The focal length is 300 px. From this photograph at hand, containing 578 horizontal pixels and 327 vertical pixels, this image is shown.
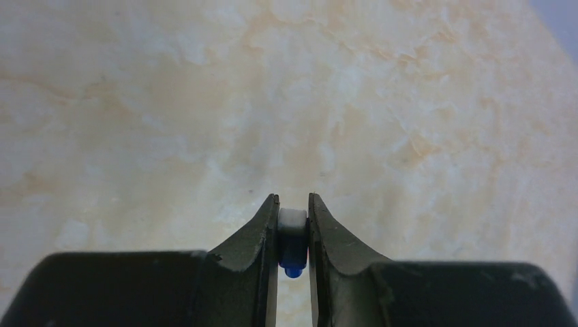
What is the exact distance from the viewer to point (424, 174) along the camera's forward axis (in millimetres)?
311

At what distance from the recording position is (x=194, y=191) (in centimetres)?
19.6

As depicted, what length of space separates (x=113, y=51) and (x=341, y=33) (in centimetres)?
16.8

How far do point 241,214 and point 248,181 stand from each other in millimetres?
24

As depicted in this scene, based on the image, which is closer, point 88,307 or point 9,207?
point 88,307

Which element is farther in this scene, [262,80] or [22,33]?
[262,80]

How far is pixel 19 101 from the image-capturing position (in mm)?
149

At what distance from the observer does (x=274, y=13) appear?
213 millimetres

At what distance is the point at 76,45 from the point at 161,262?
0.18 m

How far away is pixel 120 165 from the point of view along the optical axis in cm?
17.4

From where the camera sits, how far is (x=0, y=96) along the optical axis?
14.6 centimetres

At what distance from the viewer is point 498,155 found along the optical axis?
382mm

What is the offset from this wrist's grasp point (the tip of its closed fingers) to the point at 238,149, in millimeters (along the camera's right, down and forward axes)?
(-39, -29, 60)

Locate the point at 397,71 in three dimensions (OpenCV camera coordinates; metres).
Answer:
(0.098, -0.087, 0.278)

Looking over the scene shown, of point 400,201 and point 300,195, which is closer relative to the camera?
point 300,195

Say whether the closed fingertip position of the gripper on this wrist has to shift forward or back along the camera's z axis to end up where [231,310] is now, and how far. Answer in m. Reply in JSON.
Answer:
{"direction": "back", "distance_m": 0.105}

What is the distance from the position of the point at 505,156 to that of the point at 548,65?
16.7 centimetres

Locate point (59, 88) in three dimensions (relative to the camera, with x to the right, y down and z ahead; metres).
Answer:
(-0.126, -0.040, 0.156)

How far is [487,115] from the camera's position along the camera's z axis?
0.36 m

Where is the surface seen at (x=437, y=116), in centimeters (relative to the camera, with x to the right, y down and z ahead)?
(15.4, -5.1, 31.3)

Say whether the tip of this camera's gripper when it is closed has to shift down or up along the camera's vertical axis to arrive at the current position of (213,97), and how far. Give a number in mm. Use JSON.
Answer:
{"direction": "up", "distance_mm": 64}

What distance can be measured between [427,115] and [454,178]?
89 mm

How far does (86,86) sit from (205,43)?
0.07 m

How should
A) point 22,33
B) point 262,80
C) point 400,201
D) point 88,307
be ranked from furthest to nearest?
point 400,201
point 262,80
point 22,33
point 88,307

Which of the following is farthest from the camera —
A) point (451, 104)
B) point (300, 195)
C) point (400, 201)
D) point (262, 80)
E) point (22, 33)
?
point (451, 104)

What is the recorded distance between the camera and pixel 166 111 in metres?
0.18

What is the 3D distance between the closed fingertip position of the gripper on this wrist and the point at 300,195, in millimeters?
88
